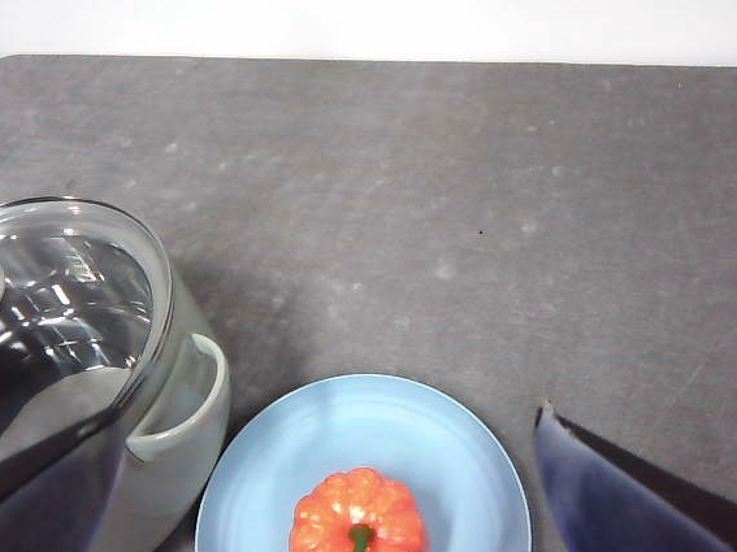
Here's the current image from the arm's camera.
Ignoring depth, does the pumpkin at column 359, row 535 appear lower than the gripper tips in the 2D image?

yes

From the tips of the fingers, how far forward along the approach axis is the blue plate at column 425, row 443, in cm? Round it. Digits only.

22

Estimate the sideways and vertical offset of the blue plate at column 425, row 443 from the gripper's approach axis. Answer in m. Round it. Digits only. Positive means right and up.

(0.06, -0.16)

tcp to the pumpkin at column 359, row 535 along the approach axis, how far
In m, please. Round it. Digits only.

0.13

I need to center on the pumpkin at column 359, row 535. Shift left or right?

right

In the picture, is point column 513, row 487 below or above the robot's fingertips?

below

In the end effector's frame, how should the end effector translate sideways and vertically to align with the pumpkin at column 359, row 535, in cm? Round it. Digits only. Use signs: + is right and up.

(1, -15)

